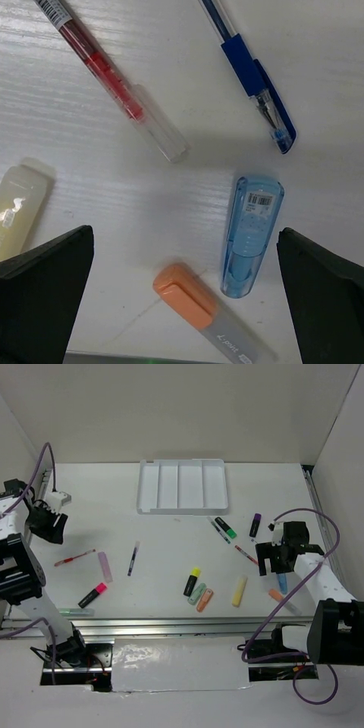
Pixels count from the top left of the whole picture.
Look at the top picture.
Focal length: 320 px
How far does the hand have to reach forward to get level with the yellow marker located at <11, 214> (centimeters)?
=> 2.6 centimeters
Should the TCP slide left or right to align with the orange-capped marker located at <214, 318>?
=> right
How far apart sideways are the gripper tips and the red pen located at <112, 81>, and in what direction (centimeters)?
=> 3.7 centimeters to the left
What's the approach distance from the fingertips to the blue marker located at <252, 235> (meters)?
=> 0.021 meters
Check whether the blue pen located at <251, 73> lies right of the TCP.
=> yes
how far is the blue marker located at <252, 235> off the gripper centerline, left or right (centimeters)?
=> 3.8 centimeters to the right
